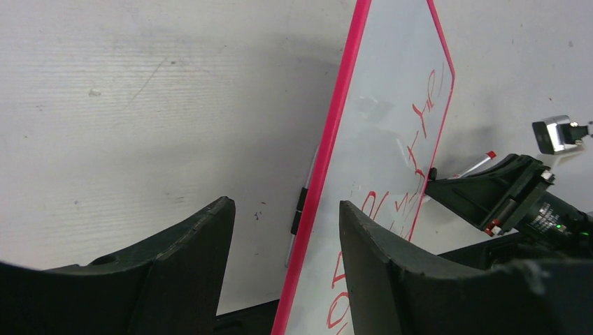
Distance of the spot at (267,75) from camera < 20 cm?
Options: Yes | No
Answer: No
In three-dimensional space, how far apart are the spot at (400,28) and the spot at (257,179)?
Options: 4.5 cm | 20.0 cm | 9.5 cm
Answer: 20.0 cm
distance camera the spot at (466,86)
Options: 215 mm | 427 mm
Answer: 427 mm
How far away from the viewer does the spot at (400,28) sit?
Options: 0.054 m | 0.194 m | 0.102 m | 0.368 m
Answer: 0.194 m
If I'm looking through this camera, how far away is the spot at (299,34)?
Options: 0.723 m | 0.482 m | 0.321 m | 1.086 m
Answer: 0.321 m
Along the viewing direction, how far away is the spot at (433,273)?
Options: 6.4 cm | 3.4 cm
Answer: 6.4 cm
